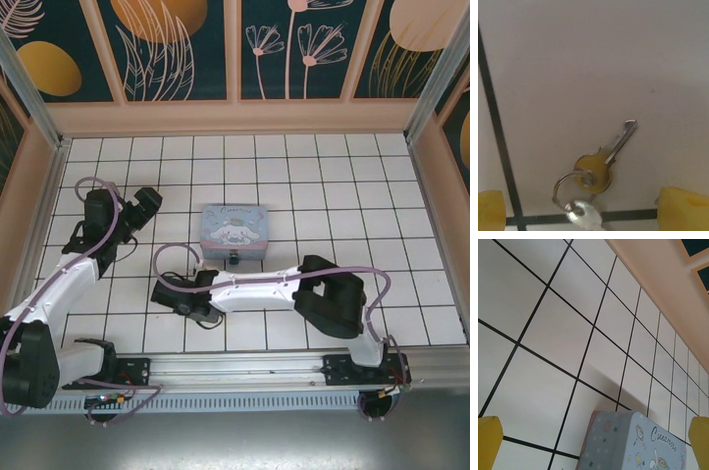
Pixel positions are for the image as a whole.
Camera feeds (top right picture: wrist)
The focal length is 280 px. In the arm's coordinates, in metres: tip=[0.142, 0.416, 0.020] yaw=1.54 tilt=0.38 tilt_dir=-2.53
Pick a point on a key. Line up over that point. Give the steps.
Key: at (607, 154)
Where the gripper would land: (585, 192)
Error right in the picture: about 0.008 m
Error up in the picture: about 0.014 m
Picture right, in the arm's axes = (cos(yaw), sin(yaw)) = (cos(1.54), sin(1.54)) = (0.031, 1.000)
Picture up, in the arm's axes = (-sin(yaw), cos(yaw)) = (-1.000, 0.031)
Move = error right * picture right + error up * picture up = 0.008 * (0.031, 1.000) + 0.014 * (-1.000, 0.031) = (-0.014, 0.008) m
New position = tip + move = (0.142, 0.416) + (-0.014, 0.008) = (0.128, 0.424) m
Distance to move = sqrt((-0.014)^2 + 0.008^2) = 0.016 m
Lined up before the move (within 0.02 m)? 0.016 < 0.02, so yes
